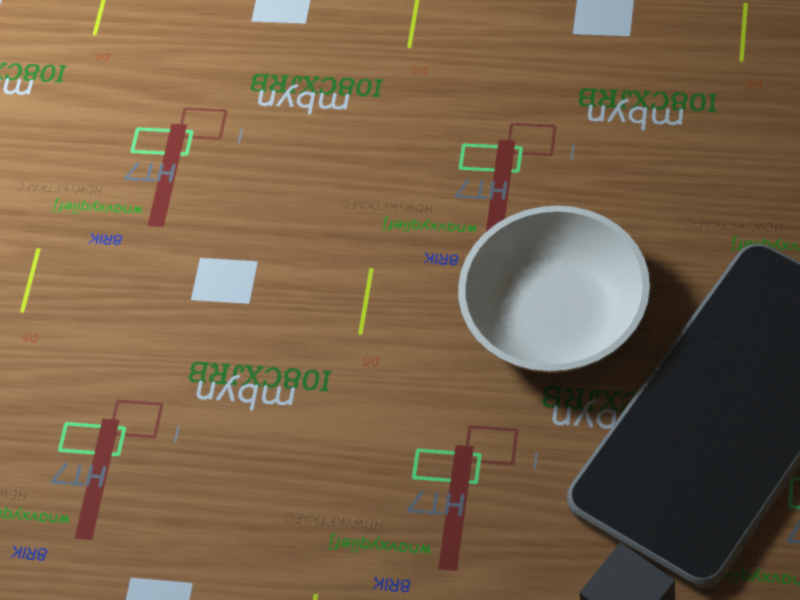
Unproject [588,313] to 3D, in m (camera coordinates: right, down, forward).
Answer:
(0.082, 0.006, 0.908)

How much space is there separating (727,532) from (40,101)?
39.4 cm

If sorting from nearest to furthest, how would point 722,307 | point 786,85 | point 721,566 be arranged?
1. point 721,566
2. point 722,307
3. point 786,85

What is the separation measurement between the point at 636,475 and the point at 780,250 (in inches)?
5.07

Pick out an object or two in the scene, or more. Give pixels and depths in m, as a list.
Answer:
- phone (706,429): 0.869 m

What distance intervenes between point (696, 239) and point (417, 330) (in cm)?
13.0

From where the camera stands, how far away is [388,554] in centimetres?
86.7

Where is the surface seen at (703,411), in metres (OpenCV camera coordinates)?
(0.127, 0.047, 0.873)

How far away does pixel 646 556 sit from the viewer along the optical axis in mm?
847

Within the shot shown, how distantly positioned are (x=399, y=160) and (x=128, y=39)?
0.513 ft

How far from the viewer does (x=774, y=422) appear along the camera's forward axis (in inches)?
34.13

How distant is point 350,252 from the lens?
0.943 metres

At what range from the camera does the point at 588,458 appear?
87.8 cm

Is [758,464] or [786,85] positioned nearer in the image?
[758,464]

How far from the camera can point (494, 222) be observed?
37.09 inches

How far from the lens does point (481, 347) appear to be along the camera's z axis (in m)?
0.911

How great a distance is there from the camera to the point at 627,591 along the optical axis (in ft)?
2.684

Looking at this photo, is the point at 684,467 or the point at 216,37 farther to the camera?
the point at 216,37
